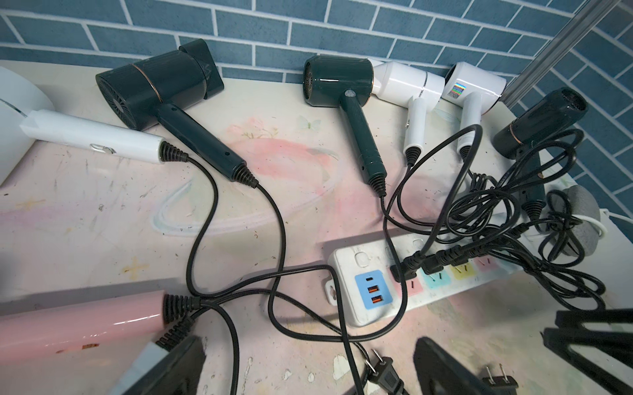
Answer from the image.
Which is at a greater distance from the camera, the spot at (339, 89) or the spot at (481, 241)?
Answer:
spot at (339, 89)
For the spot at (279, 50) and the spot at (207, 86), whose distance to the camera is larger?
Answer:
spot at (279, 50)
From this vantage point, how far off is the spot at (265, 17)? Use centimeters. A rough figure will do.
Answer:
36
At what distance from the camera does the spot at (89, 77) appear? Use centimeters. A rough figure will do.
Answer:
34
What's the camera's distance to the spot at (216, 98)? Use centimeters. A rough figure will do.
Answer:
36
